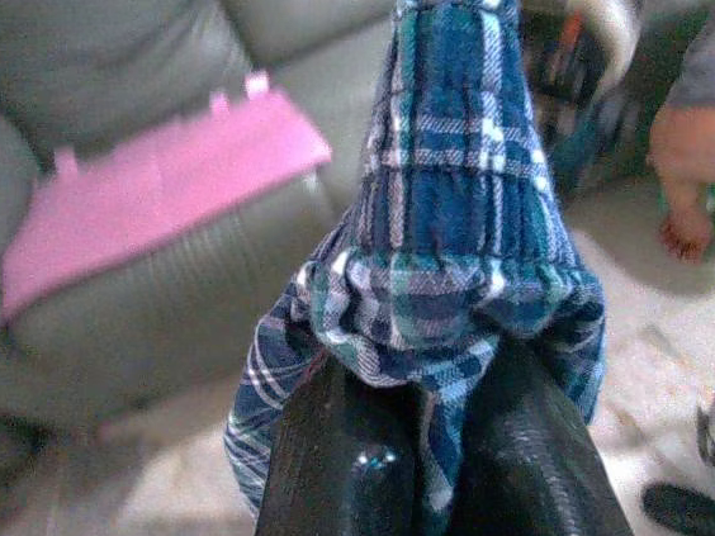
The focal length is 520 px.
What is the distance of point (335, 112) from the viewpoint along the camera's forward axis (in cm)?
93.0

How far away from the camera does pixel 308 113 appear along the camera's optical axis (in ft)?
3.097

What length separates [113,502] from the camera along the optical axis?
101.9 centimetres

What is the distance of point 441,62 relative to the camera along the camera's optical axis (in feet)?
0.212

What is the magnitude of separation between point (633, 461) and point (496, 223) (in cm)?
95.8

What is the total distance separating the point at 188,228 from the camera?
819 millimetres

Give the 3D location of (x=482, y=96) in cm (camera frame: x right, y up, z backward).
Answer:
(1.6, 2.2, -6.5)

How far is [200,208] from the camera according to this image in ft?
2.743

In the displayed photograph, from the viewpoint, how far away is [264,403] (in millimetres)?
111

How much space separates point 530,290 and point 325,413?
0.028 m

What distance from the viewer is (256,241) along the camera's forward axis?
2.728ft

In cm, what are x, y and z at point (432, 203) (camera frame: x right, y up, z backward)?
(1.0, 0.8, -6.6)

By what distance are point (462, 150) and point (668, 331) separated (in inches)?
43.51

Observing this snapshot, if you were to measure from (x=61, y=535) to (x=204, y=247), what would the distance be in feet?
2.180

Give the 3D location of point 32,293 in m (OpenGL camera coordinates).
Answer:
(-0.498, -0.039, -0.803)

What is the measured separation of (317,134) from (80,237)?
16.80 inches

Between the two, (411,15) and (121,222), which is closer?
(411,15)

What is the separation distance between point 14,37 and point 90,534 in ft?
3.084

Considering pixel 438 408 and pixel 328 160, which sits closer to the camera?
pixel 438 408

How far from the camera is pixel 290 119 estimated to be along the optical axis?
36.59 inches
